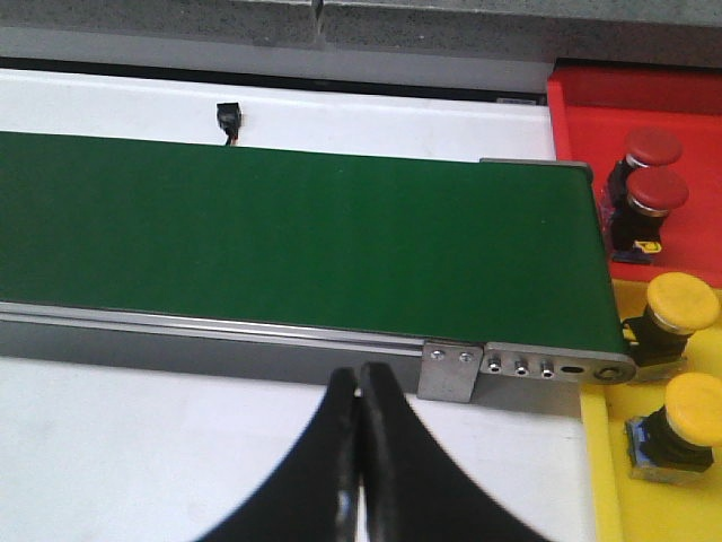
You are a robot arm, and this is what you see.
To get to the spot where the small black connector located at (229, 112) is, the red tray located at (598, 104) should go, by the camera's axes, 35 cm left, 1 cm down and 1 cm back.
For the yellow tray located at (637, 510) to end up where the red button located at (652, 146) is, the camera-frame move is 5 cm right, 22 cm up and 8 cm forward.
